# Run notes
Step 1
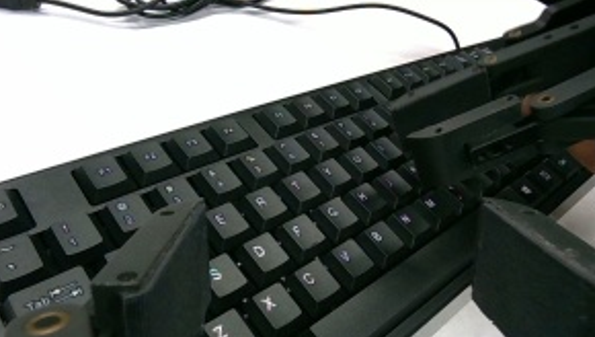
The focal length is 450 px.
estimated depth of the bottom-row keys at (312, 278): 0.16 meters
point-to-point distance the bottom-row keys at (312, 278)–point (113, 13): 0.21 meters
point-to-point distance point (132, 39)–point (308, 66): 0.11 meters
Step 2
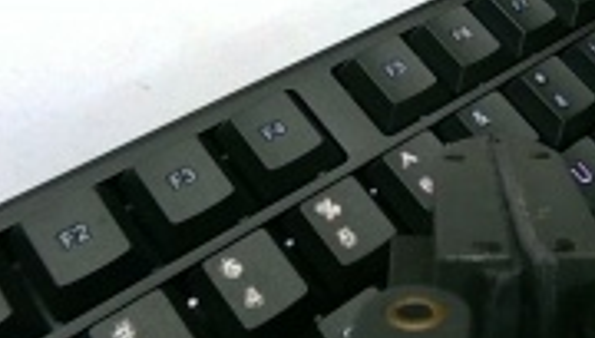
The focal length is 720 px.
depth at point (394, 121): 0.14 meters
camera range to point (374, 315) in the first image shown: 0.16 meters
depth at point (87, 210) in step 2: 0.13 meters
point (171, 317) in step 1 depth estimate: 0.08 meters
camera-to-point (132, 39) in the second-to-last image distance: 0.28 meters
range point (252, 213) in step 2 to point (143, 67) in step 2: 0.06 meters
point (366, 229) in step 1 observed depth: 0.18 meters
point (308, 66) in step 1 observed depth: 0.30 meters
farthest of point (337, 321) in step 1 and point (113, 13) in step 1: Point (113, 13) in step 1
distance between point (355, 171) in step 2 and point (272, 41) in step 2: 0.05 meters
